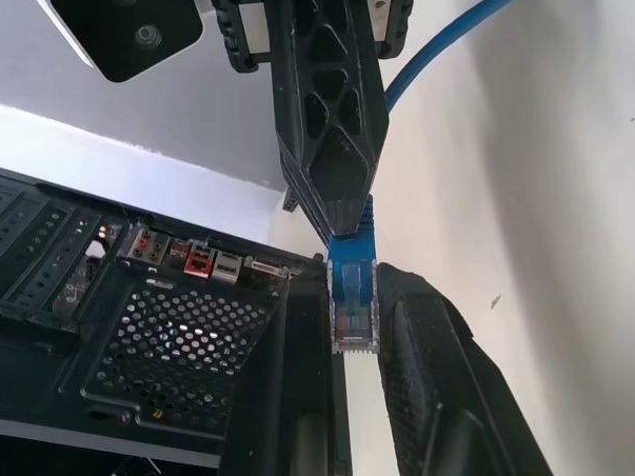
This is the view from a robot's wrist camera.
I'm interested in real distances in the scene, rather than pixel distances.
Going straight from the spot at [63, 149] to the spot at [310, 331] covers 842 millimeters.
Looking at the spot at [442, 349] and the spot at [63, 149], the one further back is the spot at [63, 149].
From the viewpoint of this photo, the spot at [120, 342] is 248 millimeters away.
Measured from the camera, the spot at [583, 169] is 143 millimeters away.
The range from the camera to the spot at [84, 118] is 757 millimeters.
Comparing the spot at [310, 331] with the spot at [43, 338], the object at greater depth is the spot at [43, 338].
In the real scene, the spot at [583, 169] and the spot at [43, 338] are separated by 280 millimeters, point to point.
